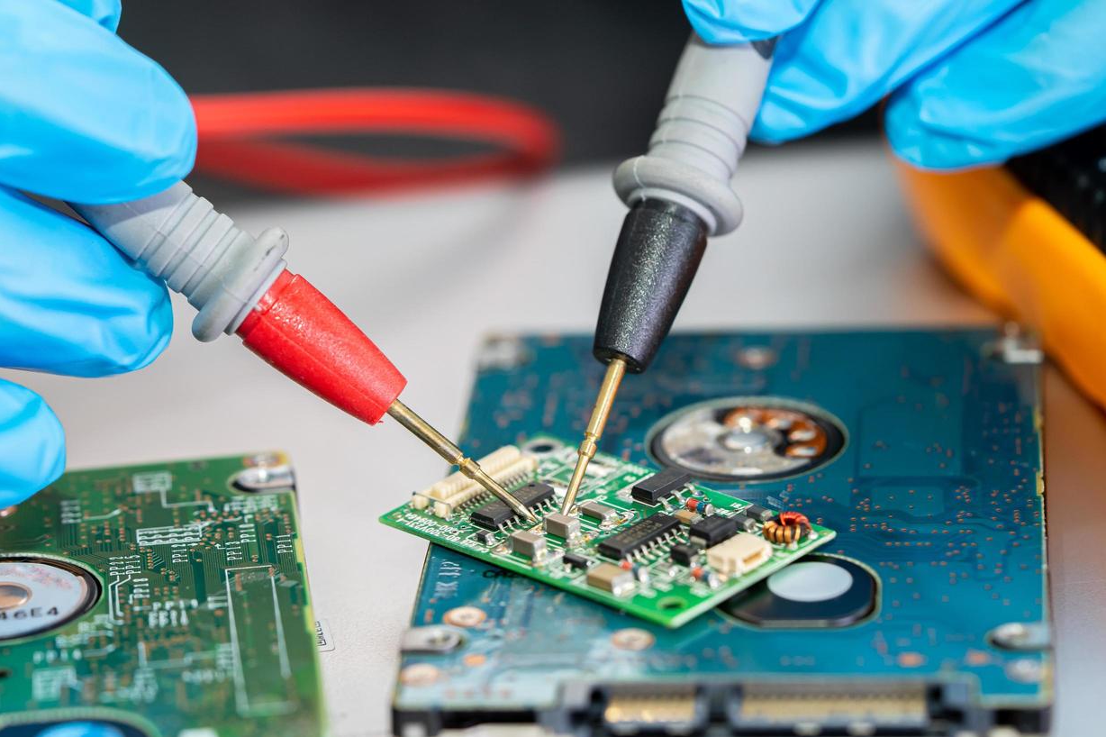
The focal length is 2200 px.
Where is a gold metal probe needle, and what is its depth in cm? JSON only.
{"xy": [595, 428], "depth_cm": 24.8}
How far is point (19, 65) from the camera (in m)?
0.228
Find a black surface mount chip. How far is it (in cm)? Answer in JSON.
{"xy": [638, 536], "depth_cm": 23.5}
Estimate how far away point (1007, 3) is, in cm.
27.7
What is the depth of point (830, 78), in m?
0.277
